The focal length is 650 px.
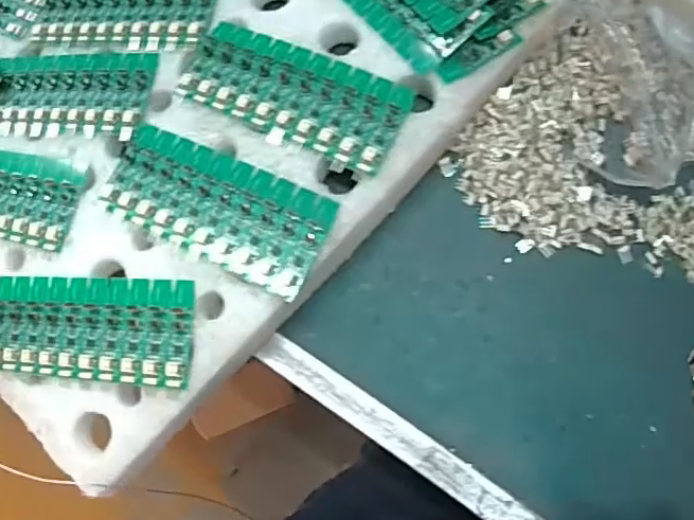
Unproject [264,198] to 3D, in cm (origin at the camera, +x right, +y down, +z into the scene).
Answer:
(-4.7, -3.6, 37.3)

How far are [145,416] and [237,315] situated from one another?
0.261 ft

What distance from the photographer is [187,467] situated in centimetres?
108.7

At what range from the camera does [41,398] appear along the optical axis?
360mm

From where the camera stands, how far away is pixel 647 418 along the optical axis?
14.06 inches

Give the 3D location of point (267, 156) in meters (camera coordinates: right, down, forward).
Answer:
(-0.046, -0.062, 0.383)

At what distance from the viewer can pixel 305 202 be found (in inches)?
14.67

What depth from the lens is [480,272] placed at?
0.389 meters

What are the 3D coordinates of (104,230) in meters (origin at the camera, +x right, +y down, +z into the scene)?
(-0.148, -0.020, 0.382)

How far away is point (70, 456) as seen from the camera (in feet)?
1.152

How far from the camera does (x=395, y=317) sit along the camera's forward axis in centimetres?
38.8

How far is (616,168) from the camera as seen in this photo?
1.247 ft

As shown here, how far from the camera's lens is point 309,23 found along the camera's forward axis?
41.0cm
